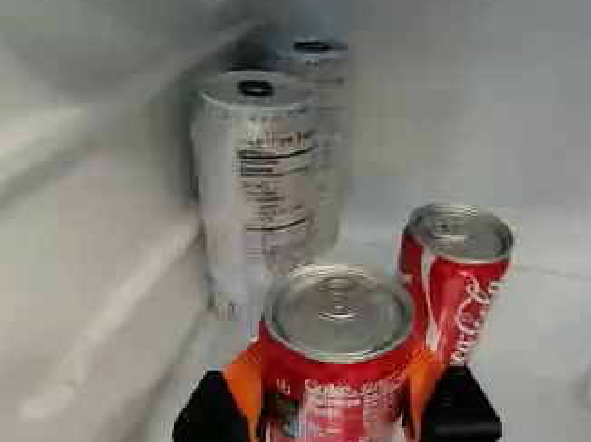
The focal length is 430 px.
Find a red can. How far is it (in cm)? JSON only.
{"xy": [457, 245], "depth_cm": 21.5}
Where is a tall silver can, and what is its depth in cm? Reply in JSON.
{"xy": [252, 127], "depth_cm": 20.3}
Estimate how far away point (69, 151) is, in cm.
15.6
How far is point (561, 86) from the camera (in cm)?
30.7
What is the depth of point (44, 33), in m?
0.136
